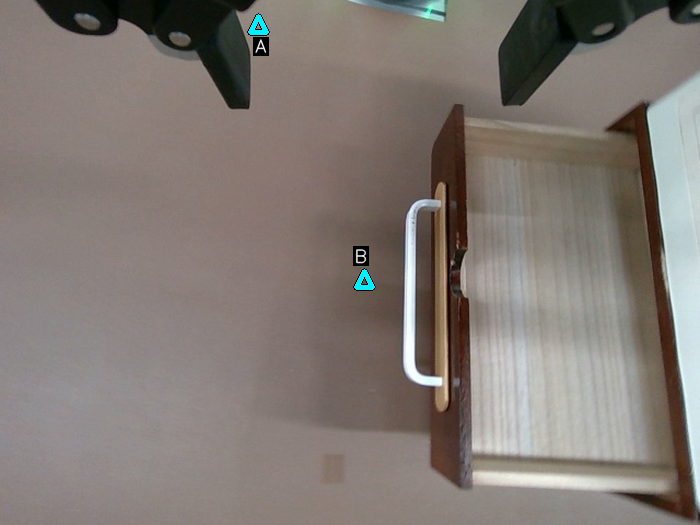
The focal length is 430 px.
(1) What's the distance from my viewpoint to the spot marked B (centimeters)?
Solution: 52.7
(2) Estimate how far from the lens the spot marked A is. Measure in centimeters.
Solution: 62.4
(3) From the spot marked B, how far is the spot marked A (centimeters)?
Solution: 41.3
